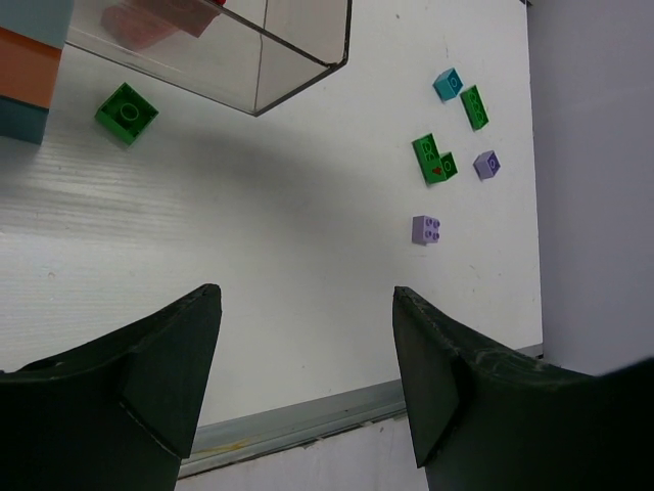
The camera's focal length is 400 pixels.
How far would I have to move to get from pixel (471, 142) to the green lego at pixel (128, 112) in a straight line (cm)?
51.2 cm
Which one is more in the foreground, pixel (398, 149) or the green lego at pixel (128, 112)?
the green lego at pixel (128, 112)
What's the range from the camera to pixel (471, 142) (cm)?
63.4 cm
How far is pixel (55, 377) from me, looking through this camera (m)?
0.063 m
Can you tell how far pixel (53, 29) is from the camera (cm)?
14.6 cm
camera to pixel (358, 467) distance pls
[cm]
44.8 cm
